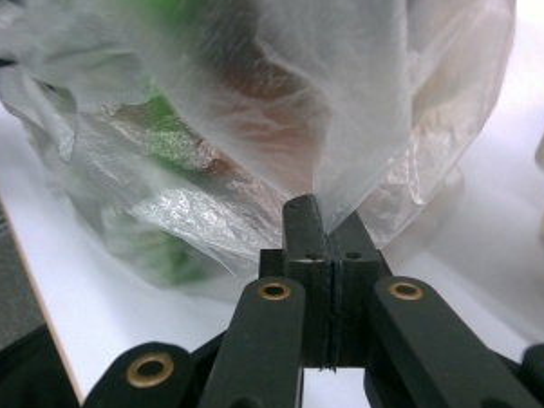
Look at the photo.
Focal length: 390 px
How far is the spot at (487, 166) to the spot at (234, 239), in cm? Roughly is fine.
15 centimeters.
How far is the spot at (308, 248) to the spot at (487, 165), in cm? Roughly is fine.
17 centimeters.
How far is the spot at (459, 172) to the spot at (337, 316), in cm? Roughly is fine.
16 centimeters.
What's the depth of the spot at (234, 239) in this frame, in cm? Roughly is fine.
15 centimeters.
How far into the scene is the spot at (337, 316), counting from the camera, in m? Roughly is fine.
0.08 meters.
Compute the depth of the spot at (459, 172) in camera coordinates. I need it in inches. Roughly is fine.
8 inches.
